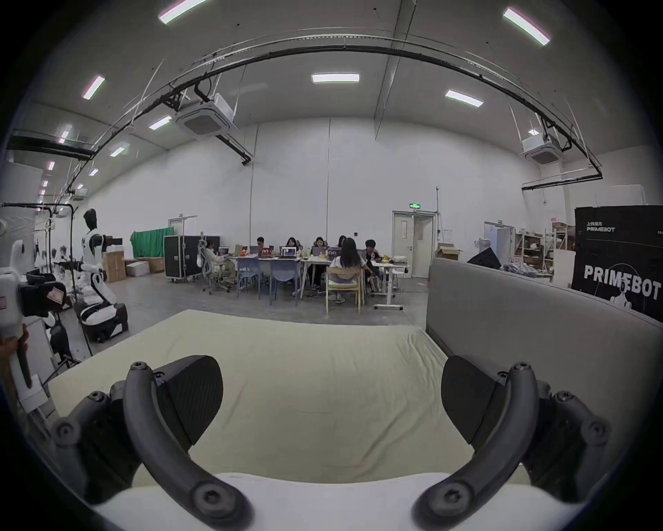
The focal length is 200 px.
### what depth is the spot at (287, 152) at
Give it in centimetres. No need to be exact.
596 centimetres, roughly.

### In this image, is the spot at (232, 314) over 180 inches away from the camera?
No.

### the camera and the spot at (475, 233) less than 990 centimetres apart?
Yes.

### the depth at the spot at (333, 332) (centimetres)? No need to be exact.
Roughly 129 centimetres.

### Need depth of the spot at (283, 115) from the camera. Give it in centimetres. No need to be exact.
I'd estimate 551 centimetres.

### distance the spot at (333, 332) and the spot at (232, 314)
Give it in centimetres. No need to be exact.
Just about 218 centimetres.

